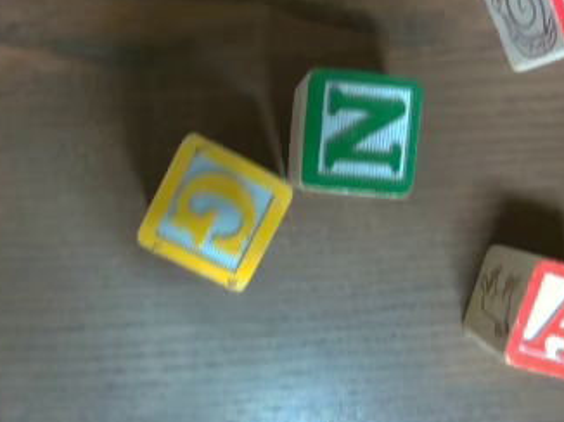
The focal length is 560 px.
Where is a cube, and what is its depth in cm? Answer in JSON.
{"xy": [222, 199], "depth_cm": 13.8}
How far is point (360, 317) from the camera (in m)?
0.178
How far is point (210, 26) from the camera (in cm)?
16.0
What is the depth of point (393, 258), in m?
0.176
